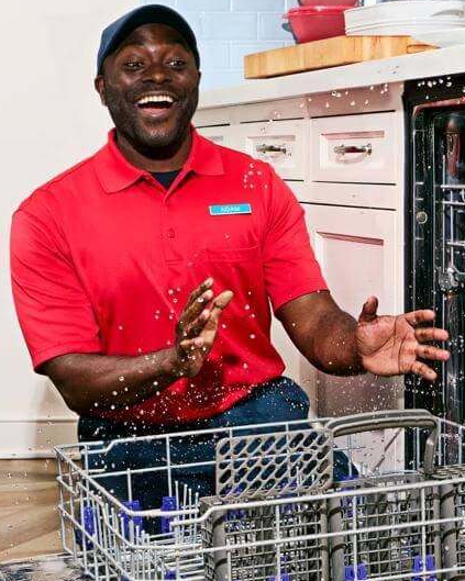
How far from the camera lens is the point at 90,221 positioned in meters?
2.39

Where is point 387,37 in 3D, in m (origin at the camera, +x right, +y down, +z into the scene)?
(0.31, -0.51, 2.74)

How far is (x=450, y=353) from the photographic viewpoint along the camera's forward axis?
7.26 feet

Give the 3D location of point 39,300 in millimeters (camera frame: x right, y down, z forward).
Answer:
(-333, 17, 2325)

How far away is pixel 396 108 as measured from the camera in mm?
2393

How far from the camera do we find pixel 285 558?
171 cm

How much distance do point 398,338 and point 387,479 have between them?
28 centimetres

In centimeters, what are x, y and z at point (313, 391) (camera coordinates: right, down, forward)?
(18, 22, 296)

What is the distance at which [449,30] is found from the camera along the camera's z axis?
8.63 feet

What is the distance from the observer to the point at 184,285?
94.1 inches

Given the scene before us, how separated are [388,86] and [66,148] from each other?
157 cm

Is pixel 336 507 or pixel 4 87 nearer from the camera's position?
pixel 336 507

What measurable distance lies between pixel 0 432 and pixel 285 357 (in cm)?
106

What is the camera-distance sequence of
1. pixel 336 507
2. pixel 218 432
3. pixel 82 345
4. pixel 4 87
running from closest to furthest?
pixel 336 507, pixel 218 432, pixel 82 345, pixel 4 87

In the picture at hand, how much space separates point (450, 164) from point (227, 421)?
581 millimetres

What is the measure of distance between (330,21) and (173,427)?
1.43 metres

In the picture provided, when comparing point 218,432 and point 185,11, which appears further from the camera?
point 185,11

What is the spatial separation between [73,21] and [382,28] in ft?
4.13

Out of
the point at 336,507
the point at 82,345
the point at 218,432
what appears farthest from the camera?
the point at 82,345

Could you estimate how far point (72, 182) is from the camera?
2.43m

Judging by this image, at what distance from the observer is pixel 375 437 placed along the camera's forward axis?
261cm

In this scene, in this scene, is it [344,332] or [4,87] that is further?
[4,87]

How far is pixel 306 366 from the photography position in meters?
3.00
